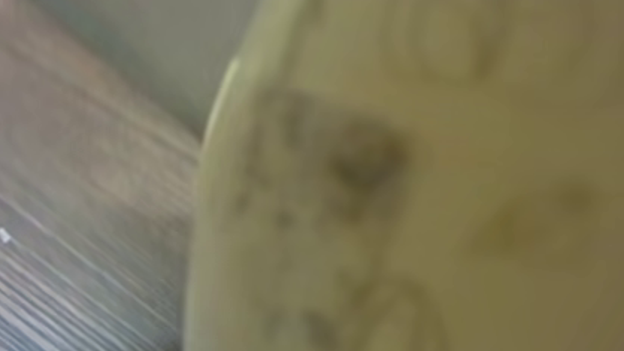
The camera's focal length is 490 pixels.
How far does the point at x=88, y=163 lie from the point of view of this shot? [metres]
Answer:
0.296
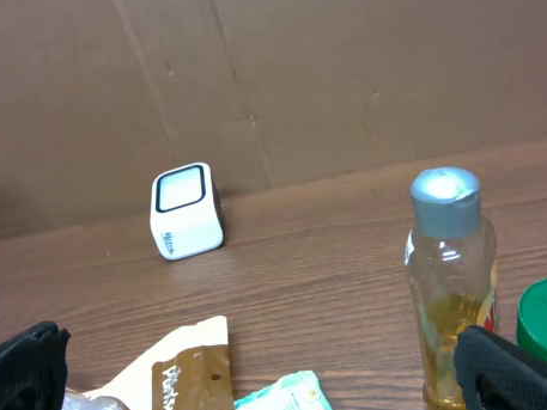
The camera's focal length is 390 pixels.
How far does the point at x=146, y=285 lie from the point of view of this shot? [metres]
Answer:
0.490
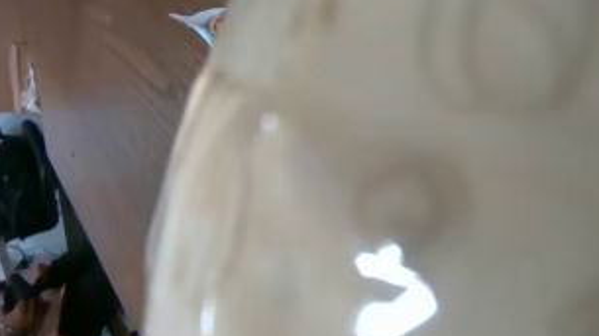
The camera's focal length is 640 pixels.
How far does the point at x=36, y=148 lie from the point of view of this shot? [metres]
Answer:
4.315
